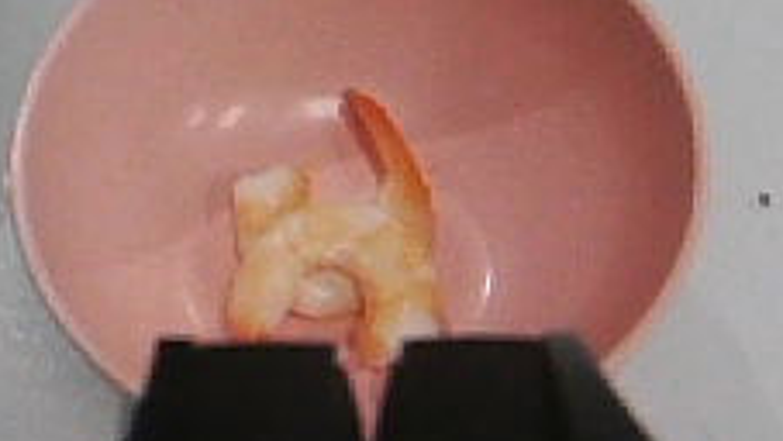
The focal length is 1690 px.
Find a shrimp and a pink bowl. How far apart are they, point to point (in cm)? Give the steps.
Shrimp: pixel (315, 256), depth ≈ 36.0 cm
Pink bowl: pixel (536, 84), depth ≈ 37.7 cm
Offset across the image ≈ 6.1 cm
Depth offset = 37.7 − 36.0 = 1.7 cm
Total distance = √(offset across the image² + depth offset²) = √(6.1² + 1.7²) = 6.3 cm
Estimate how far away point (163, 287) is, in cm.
36.0
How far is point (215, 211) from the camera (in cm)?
37.4
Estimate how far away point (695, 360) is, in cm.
36.6
